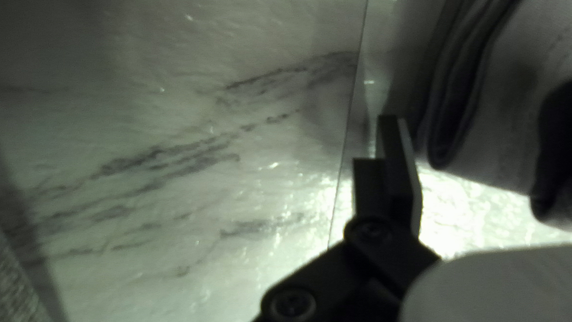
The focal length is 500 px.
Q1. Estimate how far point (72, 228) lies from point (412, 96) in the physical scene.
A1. about 10.6 centimeters

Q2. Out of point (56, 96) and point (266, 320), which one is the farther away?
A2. point (56, 96)

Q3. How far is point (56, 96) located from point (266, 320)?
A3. about 8.3 centimeters

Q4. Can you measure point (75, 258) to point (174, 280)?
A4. about 2.8 centimeters

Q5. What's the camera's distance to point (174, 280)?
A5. about 15.6 centimeters

